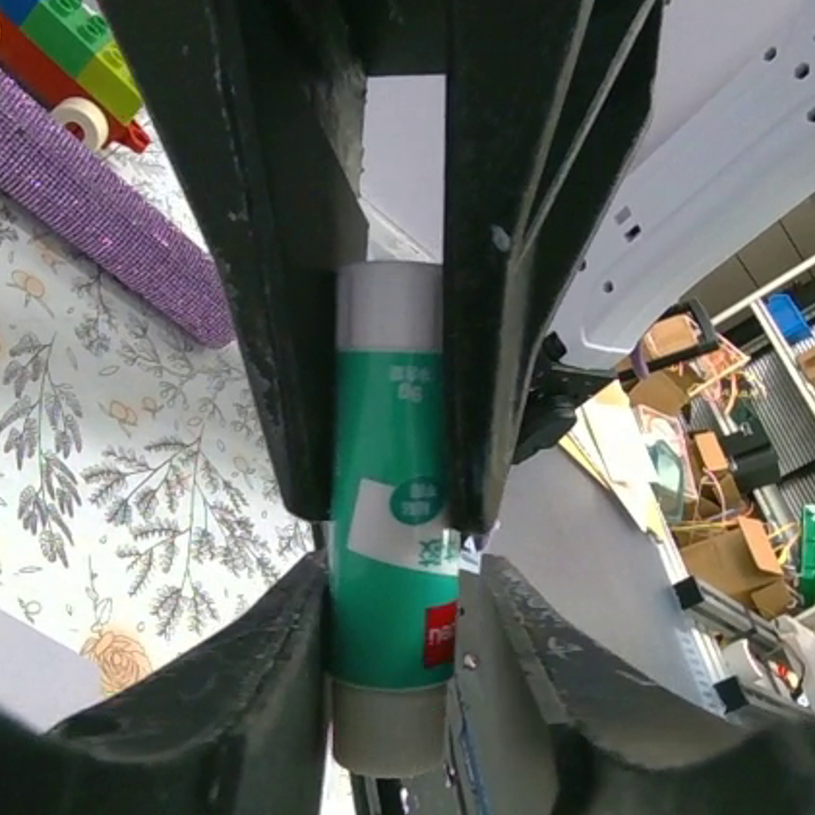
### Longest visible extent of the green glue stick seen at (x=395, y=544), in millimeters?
about 73 mm

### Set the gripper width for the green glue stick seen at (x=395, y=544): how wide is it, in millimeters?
about 16 mm

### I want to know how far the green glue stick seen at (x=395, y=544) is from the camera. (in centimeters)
about 11.6 cm

